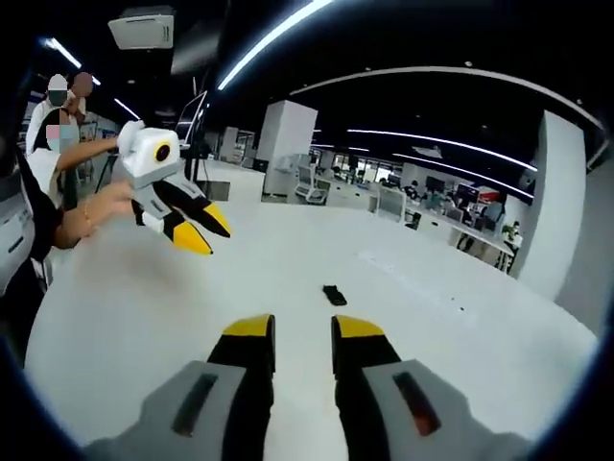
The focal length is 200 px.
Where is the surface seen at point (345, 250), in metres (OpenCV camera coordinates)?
(0.093, 0.051, 0.471)

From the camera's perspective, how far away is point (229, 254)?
0.330 meters

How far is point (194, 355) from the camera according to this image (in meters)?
0.135

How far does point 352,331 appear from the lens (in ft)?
0.294

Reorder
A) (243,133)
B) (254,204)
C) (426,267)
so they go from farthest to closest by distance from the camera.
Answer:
(243,133) → (254,204) → (426,267)

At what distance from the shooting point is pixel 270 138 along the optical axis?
4673 mm

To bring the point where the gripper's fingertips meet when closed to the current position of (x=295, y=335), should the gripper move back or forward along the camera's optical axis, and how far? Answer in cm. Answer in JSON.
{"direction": "forward", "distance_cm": 6.9}

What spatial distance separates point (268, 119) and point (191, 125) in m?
4.852

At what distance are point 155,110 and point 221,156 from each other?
2.439m

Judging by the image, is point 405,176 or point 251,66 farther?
point 405,176

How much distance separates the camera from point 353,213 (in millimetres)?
945

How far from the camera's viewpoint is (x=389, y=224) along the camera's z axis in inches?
35.77

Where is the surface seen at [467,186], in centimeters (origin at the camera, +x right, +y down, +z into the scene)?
(378.9, -98.9, 356.0)

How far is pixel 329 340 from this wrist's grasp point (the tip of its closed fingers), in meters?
0.098

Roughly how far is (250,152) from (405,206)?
4.523 metres

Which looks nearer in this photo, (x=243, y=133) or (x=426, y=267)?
(x=426, y=267)

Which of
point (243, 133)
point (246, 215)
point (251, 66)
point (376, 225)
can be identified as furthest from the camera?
point (243, 133)

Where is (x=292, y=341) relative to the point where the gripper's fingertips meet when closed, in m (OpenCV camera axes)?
(-0.026, 0.062, 0.060)

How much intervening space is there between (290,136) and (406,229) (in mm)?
4417

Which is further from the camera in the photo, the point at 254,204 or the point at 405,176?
the point at 405,176

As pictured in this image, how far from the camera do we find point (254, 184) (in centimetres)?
212.0

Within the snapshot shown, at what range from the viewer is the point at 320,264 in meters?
0.373

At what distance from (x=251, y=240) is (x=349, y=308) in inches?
9.69

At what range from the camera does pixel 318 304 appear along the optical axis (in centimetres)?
25.7

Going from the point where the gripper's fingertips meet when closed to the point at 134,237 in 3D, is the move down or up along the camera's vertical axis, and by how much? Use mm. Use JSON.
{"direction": "up", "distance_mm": 38}

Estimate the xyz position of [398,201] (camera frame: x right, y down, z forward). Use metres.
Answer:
(1.111, -0.334, 2.249)

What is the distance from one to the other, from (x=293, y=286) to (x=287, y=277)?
26mm
